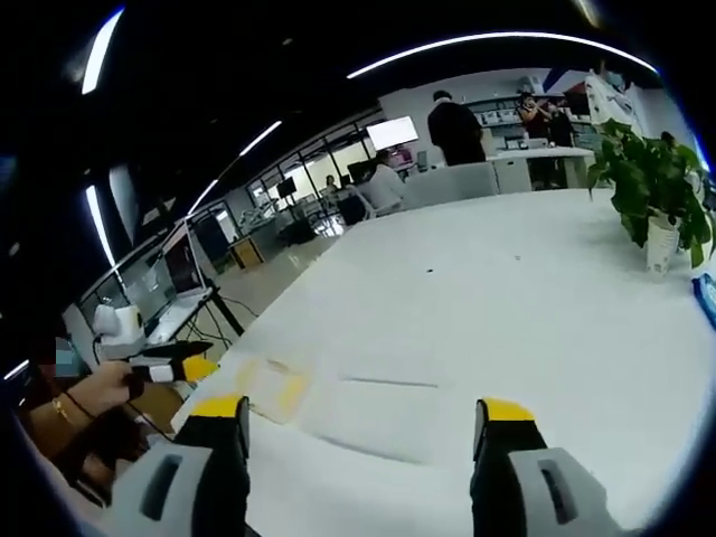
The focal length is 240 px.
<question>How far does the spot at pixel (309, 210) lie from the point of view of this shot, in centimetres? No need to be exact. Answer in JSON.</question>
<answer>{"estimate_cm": 478}</answer>
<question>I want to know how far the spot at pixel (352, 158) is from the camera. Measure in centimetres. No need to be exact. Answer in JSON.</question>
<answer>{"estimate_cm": 460}</answer>
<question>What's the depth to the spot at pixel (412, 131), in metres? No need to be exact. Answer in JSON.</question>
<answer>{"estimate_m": 2.30}</answer>
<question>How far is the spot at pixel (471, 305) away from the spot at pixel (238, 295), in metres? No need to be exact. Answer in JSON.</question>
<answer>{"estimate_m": 3.46}</answer>
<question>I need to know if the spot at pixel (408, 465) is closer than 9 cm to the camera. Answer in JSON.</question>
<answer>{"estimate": false}</answer>
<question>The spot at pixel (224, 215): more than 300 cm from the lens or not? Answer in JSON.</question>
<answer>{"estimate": true}</answer>
